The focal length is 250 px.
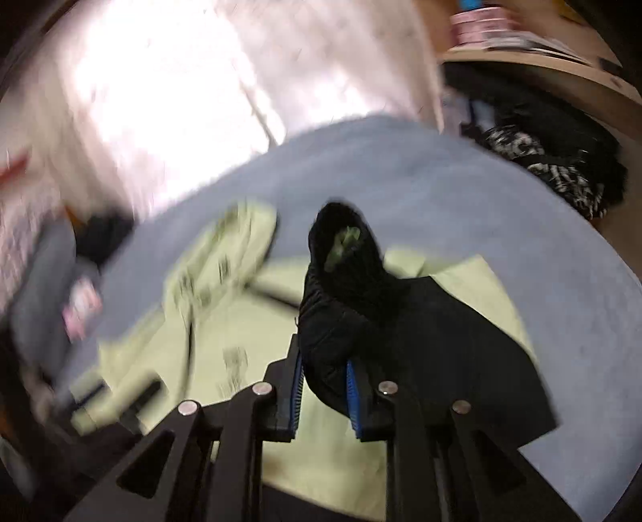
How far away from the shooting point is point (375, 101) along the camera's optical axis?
970 mm

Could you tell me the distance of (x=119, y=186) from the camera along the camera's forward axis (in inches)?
40.19

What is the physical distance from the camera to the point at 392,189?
454mm

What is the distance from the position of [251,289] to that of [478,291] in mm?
321

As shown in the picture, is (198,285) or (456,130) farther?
(456,130)

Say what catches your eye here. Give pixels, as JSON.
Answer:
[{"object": "black cuff", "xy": [341, 313]}]

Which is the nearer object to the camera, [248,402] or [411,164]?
[248,402]

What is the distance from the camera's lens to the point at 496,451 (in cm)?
4.2

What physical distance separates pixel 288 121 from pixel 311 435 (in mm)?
1284

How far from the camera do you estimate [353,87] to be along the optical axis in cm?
94.0

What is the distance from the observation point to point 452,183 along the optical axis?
401 millimetres

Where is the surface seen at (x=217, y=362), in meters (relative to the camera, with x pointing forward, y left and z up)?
(0.296, 0.141, -0.118)

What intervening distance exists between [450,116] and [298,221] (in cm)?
103.3

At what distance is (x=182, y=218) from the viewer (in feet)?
2.614

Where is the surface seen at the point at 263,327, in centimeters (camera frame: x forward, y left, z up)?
(31.4, 7.8, -6.9)

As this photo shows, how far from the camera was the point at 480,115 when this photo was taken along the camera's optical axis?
67.7cm

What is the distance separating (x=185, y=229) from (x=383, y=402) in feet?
2.643

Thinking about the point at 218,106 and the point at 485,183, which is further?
the point at 218,106
